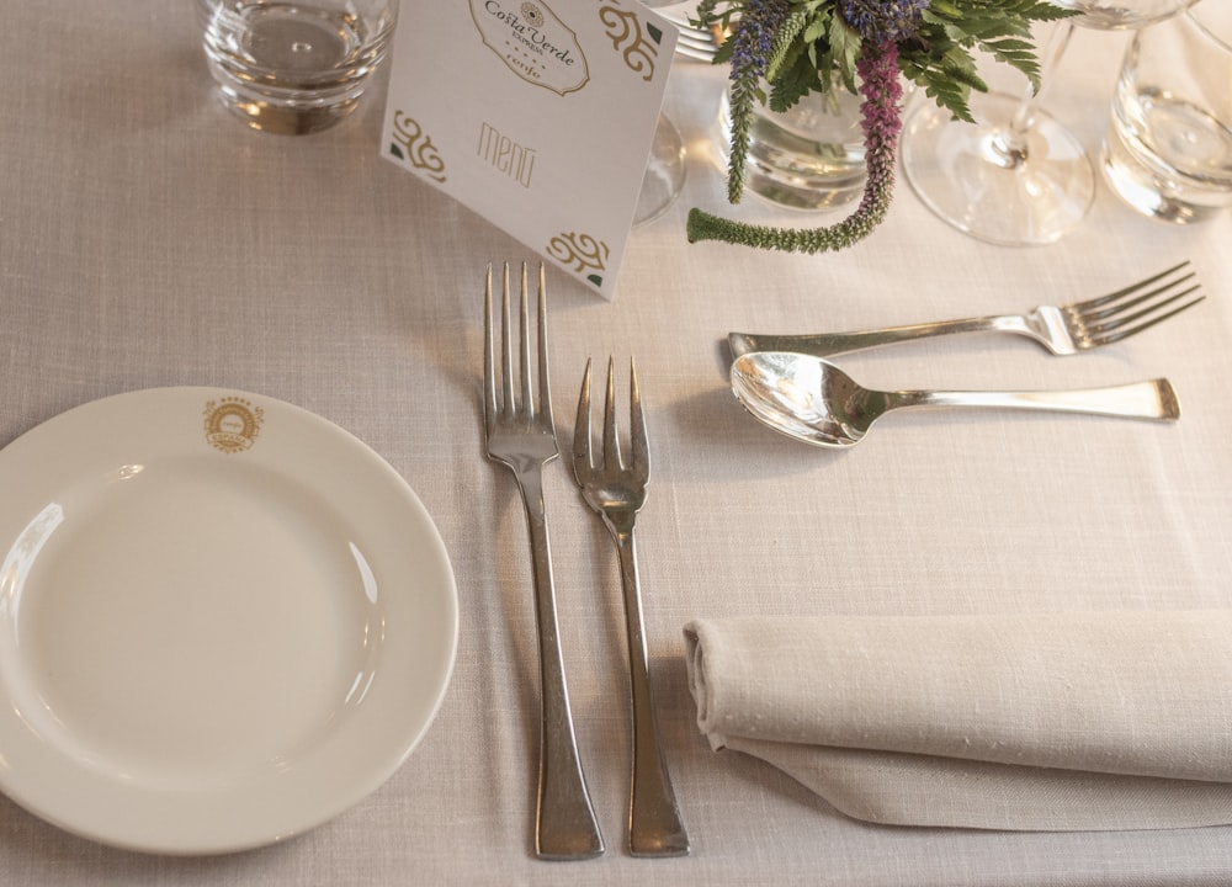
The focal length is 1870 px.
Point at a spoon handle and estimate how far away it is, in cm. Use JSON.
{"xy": [1060, 400], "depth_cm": 74.7}
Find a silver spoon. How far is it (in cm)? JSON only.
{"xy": [856, 407], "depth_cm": 72.3}
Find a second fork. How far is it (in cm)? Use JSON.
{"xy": [617, 515], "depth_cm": 66.8}
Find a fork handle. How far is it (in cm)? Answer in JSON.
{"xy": [556, 713], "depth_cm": 61.3}
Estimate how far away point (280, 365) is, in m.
0.685
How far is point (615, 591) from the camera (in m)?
0.654
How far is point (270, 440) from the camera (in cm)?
63.9
